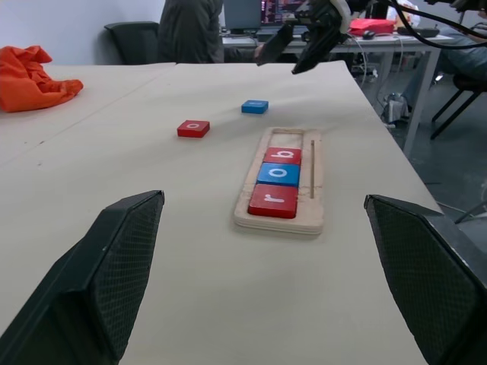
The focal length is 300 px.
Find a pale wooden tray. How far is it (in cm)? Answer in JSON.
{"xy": [308, 220], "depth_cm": 18.5}
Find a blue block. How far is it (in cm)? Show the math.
Position in the image: (272, 174)
Edge pixels: (260, 173), (299, 175)
Span in pixels = sqrt((299 - 260)**2 + (175 - 173)**2) = 39 px
Physical span ~ 3.0 cm
Depth = focal length * physical span / span in pixels = 300 * 3.0 / 39 = 23.1 cm
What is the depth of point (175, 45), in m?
1.038
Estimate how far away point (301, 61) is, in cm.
38.1
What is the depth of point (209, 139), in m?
0.320
